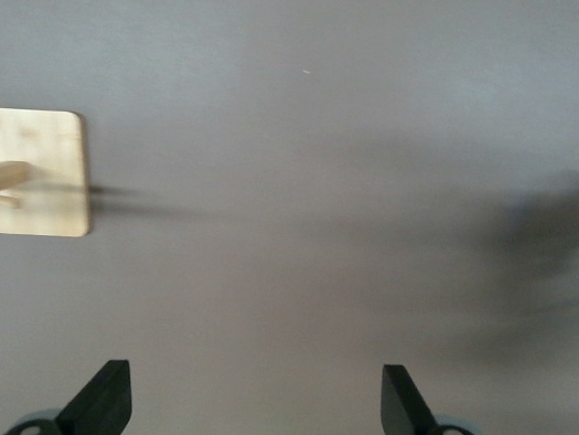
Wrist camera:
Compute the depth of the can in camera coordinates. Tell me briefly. I'd need a view that shows the can, and this one doesn't.
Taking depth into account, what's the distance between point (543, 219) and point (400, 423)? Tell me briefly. From point (543, 219) to point (400, 423) it is 22.2 inches.
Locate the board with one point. (39, 172)
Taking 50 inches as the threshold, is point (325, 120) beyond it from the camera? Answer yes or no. No.
